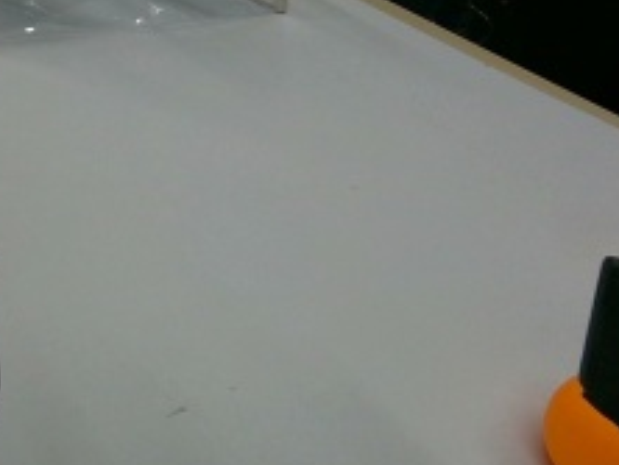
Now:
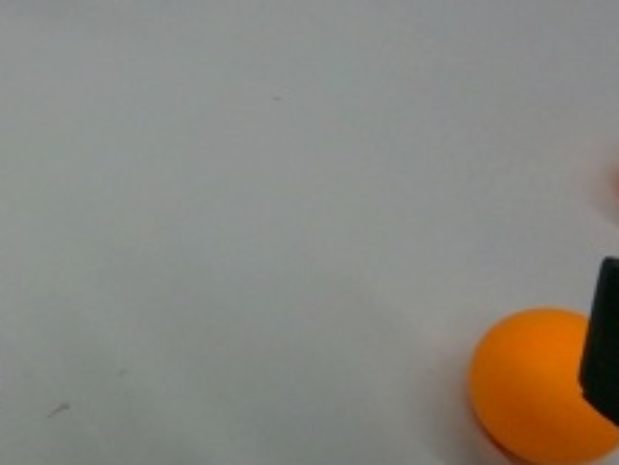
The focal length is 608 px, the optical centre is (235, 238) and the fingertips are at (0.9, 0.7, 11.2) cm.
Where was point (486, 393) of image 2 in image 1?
[560, 447]
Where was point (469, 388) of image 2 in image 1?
[545, 443]
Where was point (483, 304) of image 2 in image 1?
[549, 374]
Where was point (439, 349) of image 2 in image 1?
[511, 408]
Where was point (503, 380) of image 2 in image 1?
[574, 434]
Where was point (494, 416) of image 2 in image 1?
out of view
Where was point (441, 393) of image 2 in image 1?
[517, 446]
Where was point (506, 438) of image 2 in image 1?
out of view
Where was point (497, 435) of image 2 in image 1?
out of view
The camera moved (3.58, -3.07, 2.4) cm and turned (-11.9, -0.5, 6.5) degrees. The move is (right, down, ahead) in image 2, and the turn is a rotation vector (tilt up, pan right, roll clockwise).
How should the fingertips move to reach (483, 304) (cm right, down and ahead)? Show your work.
In image 1: (549, 374)
Lens distortion: small
With the camera's turn undone = (549, 374) rotated by (11.9, 0.5, -6.5) degrees = (556, 210)
Parallax in y = 210 - 304 = -94 px
Pixels from centre = 210 - 238 = -28 px
Depth = (focal length × move down - pixels from centre × move ahead) / parallax = (608 × (-3.07) - (-28) × 2.4) / (-94) = (-1866.56 - (-67.2)) / (-94) = -1799.36 / (-94) = 19.1 cm
Right of the camera = (x - centre x) × depth / focal length = (483 - 235) × 19.1 / 608 = 7.8 cm
Down from the camera = (y - centre y) × depth / focal length = (304 - 238) × 19.1 / 608 = 2.1 cm
Offset = (right, down, depth) - fingertips = (7.8, 2.1, 19.1) - (0.9, 0.7, 11.2) = (6.9, 1.4, 7.9) cm
If I closed now, would that point be between the fingertips? no
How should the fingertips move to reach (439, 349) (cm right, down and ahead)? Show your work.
In image 1: (511, 408)
Lens distortion: small
With the camera's turn undone = (511, 408) rotated by (11.9, 0.5, -6.5) degrees = (519, 247)
Parallax in y = 247 - 349 = -102 px
Pixels from centre = 247 - 238 = 9 px
Depth = (focal length × move down - pixels from centre × move ahead) / parallax = (608 × (-3.07) - 9 × 2.4) / (-102) = (-1866.56 - 21.6) / (-102) = -1888.16 / (-102) = 18.5 cm
Right of the camera = (x - centre x) × depth / focal length = (439 - 235) × 18.5 / 608 = 6.2 cm
Down from the camera = (y - centre y) × depth / focal length = (349 - 238) × 18.5 / 608 = 3.4 cm
Offset = (right, down, depth) - fingertips = (6.2, 3.4, 18.5) - (0.9, 0.7, 11.2) = (5.3, 2.7, 7.3) cm
If I closed now, would that point be between the fingertips? no
